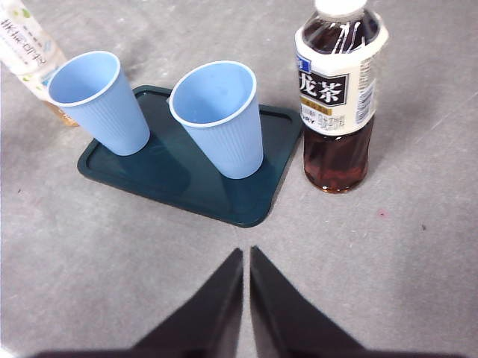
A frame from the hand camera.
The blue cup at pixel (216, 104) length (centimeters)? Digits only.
11.7

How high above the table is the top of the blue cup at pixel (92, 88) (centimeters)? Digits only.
10.8

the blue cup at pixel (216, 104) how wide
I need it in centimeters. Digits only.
7.3

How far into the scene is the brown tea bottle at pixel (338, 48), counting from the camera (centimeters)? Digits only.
22.0

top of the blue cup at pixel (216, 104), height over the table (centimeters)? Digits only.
10.8

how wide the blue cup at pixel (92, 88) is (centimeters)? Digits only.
7.3

